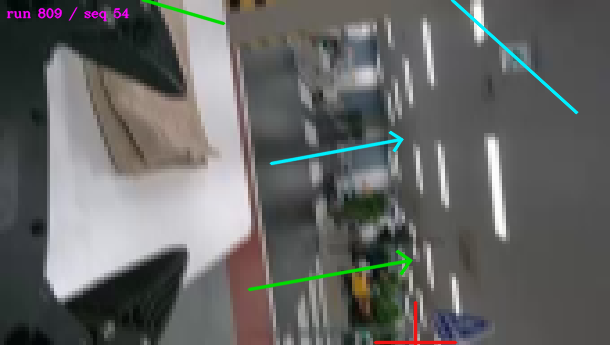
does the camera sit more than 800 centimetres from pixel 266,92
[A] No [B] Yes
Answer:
A
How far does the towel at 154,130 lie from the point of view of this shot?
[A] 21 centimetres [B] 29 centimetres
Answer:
B
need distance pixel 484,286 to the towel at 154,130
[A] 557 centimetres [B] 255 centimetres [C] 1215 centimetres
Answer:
A
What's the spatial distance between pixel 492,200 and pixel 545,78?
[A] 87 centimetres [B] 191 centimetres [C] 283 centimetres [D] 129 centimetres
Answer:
B
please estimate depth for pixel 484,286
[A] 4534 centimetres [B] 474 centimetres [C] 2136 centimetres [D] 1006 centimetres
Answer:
B
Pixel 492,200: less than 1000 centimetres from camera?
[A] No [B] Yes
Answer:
B
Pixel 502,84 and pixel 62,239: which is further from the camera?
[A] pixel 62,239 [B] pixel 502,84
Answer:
B
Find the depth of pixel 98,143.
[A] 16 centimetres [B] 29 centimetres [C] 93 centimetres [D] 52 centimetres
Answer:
B
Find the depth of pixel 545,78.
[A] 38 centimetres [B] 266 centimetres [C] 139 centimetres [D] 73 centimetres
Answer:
B
